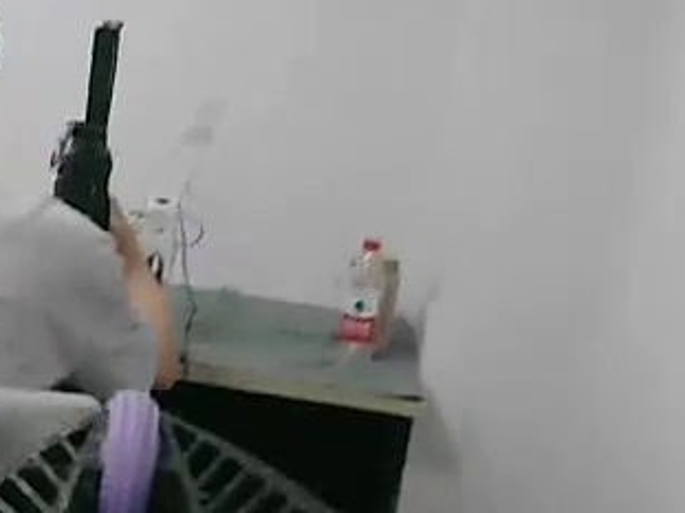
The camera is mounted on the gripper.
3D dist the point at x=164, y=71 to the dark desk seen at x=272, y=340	0.55m.
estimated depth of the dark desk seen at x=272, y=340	1.73m.
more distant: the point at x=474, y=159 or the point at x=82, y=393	The point at x=474, y=159.
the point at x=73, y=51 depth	1.85m.
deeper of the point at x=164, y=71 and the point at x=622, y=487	The point at x=164, y=71.
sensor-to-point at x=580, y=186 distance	1.66m.
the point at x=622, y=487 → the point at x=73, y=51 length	1.21m.
